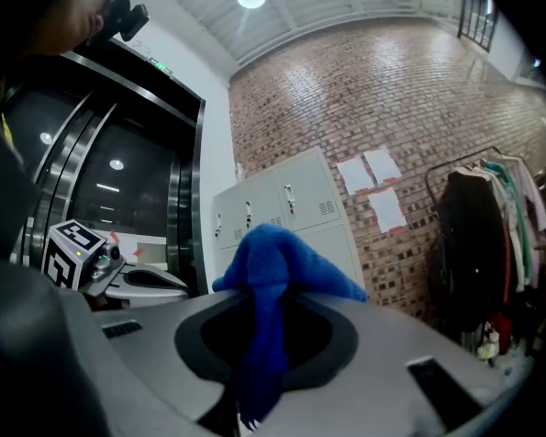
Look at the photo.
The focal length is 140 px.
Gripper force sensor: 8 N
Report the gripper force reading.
8 N
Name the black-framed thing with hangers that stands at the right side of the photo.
A clothes rack
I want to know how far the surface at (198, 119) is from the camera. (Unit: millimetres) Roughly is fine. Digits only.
1199
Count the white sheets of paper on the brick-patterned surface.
There are three white sheets of paper.
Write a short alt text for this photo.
A wide-angle wrist-camera view of a gripper with a bright blue cloth over a grey surface, with lockers and a brick wall behind.
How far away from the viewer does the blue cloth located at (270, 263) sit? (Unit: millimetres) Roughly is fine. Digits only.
90
